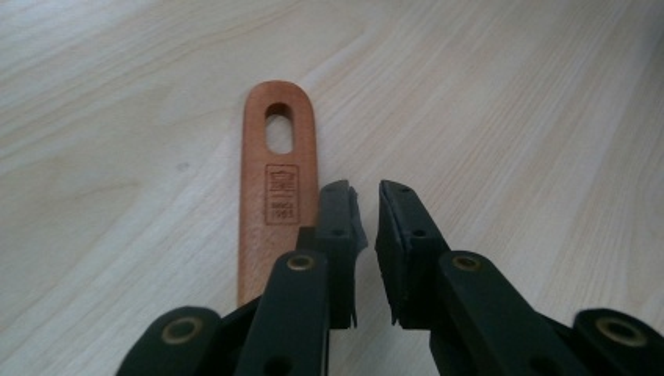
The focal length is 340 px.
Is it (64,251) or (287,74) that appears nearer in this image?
(64,251)

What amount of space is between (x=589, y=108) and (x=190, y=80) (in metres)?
0.189

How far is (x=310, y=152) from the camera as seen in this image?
0.117 meters

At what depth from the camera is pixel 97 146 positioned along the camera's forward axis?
0.358ft

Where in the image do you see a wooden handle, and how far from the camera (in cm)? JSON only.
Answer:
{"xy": [279, 180], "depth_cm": 11.1}

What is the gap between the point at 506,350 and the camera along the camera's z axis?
4.8 centimetres

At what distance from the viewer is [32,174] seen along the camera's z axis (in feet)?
0.334

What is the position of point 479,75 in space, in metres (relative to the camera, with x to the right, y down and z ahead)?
(0.070, -0.053, 0.161)

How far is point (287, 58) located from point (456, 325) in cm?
11.7

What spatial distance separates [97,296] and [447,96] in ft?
0.488

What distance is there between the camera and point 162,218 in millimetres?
106

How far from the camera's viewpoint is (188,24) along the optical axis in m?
0.132

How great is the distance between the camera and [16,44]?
11.4 centimetres

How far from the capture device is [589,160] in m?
0.158

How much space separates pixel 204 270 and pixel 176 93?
6.4cm

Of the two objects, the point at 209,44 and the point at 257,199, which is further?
the point at 209,44

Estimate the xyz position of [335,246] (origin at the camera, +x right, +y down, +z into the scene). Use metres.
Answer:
(0.001, 0.012, 0.072)

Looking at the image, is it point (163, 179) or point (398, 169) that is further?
point (398, 169)
